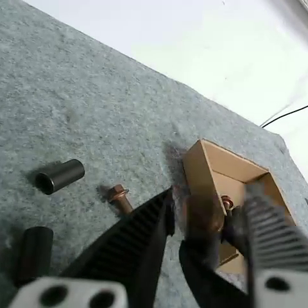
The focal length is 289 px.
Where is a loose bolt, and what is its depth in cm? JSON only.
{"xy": [120, 197], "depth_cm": 25.2}
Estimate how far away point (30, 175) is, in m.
0.220
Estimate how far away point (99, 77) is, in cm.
37.0
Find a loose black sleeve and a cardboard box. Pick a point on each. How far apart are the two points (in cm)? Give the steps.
Loose black sleeve: at (61, 175), depth ≈ 22.1 cm
Cardboard box: at (202, 168), depth ≈ 33.7 cm
Gap across the image ≈ 11.2 cm
Depth gap = 33.7 - 22.1 = 11.6 cm
Straight-line distance = √(gap across the image² + depth gap²) = √(11.2² + 11.6²) = 16.1 cm
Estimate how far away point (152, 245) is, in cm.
9.9
